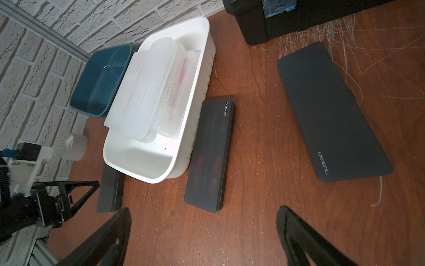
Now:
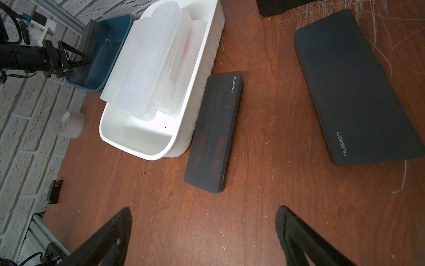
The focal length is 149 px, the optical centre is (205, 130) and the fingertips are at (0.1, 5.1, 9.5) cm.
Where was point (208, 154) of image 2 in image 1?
[206, 173]
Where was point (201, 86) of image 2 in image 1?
[197, 110]
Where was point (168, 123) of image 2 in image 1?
[168, 145]
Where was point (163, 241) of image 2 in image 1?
[167, 262]
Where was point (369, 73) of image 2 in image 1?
[341, 98]
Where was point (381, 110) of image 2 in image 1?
[354, 131]
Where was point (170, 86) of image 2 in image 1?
[168, 112]
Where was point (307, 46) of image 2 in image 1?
[288, 74]
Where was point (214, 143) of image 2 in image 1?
[211, 163]
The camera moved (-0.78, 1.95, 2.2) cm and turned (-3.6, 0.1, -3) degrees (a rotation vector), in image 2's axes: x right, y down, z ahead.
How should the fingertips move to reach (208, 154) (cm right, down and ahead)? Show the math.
Match in image 1: (206, 173)
Lens distortion: small, but non-square pixels can throw off triangulation
Depth ≈ 24.9 cm
Right of the camera ≈ 0.6 cm
Down from the camera ≈ 3.7 cm
From the fingertips = (right, down, depth) - fingertips = (0.6, 3.7, 24.9) - (0.1, 5.1, 9.5) = (0.5, -1.4, 15.4) cm
Between the fingers? no
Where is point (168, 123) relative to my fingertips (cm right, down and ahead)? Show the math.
Match in image 1: (168, 145)
Lens distortion: small, but non-square pixels can throw off triangulation
Depth ≈ 34.1 cm
Right of the camera ≈ -8.3 cm
Down from the camera ≈ -1.5 cm
From the fingertips = (right, down, depth) - fingertips = (-8.3, -1.5, 34.1) - (0.1, 5.1, 9.5) = (-8.4, -6.6, 24.6) cm
Between the fingers? no
